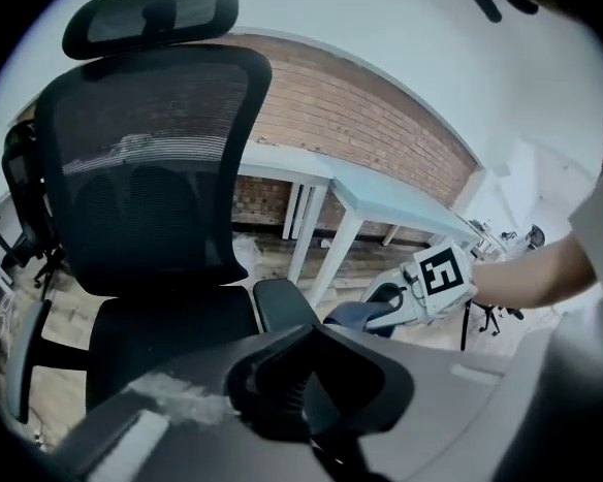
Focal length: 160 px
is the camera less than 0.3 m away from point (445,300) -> yes
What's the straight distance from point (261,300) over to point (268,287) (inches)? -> Close to 1.1 in.
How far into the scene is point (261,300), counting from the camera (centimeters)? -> It's roughly 23.7 cm from the lens.
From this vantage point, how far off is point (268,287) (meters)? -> That's 0.260 m.
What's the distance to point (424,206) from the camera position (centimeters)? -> Somewhere near 67.5 cm.
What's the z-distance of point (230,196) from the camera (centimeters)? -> Approximately 29.3 cm.
